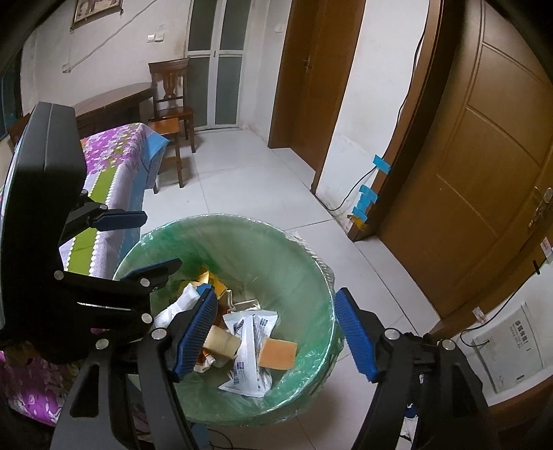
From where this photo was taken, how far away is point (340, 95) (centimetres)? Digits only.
109.4
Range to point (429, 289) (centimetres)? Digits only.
108.8
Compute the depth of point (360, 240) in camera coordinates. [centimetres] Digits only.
138.6
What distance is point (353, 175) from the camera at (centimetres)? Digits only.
122.7
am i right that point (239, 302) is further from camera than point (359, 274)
no
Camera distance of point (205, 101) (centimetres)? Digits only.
207.2
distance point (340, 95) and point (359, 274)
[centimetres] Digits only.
113.5
